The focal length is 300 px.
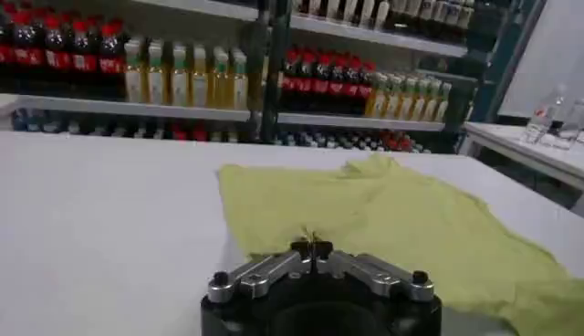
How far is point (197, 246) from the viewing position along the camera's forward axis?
374 millimetres

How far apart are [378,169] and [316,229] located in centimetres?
31.0

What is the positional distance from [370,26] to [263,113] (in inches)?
23.34

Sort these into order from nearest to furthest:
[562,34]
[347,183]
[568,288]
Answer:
[568,288]
[347,183]
[562,34]

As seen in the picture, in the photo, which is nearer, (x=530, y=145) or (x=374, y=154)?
(x=374, y=154)

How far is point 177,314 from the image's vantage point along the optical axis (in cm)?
28.7

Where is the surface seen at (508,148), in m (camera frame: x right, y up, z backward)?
(0.860, 0.094, -1.190)

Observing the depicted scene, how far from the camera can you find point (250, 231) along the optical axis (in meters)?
0.417

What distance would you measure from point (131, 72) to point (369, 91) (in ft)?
3.034

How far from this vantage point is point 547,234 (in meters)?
0.558

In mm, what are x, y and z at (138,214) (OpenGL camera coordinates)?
(-212, -58, -410)

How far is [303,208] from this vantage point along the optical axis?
492 millimetres

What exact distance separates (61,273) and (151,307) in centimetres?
10.5

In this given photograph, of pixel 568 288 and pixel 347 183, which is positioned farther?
pixel 347 183

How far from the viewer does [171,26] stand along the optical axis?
121.6 centimetres

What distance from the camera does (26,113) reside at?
1142mm

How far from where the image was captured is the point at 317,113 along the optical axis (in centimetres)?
127.2

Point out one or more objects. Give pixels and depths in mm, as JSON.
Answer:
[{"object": "T-shirt", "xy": [411, 220], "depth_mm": 514}]
